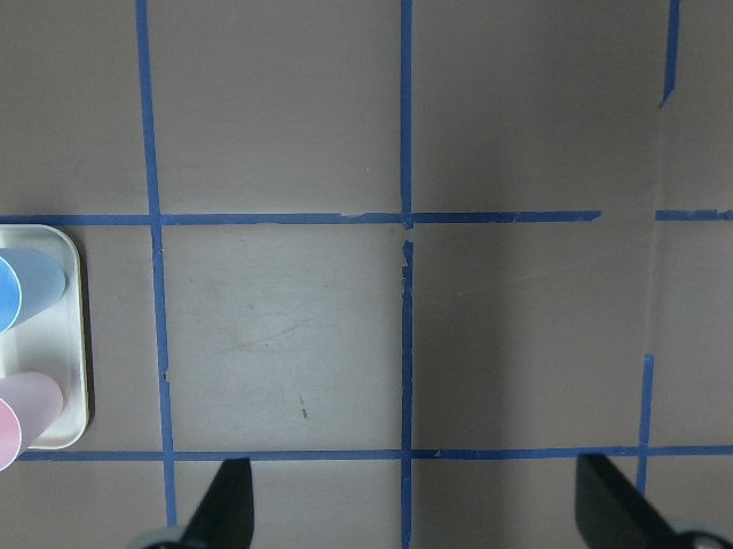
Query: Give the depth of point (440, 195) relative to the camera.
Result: Approximately 50.4 centimeters
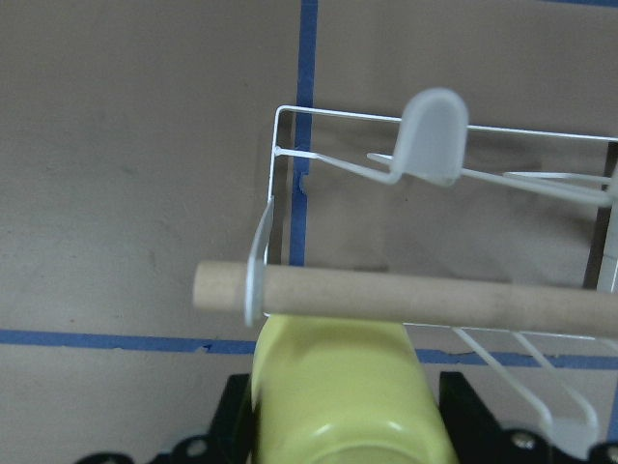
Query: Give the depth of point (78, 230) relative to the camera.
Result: Approximately 28.9 centimeters
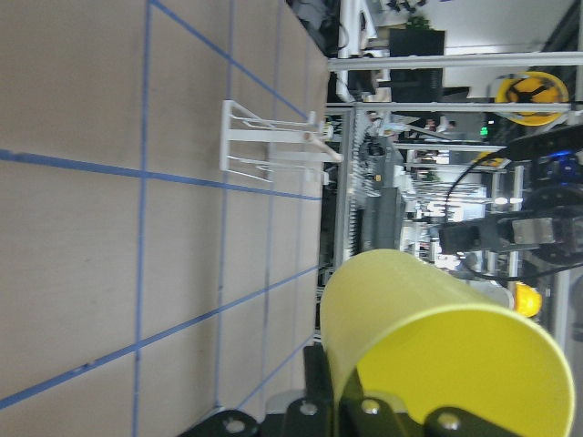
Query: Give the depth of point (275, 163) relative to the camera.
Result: Approximately 104.4 centimeters
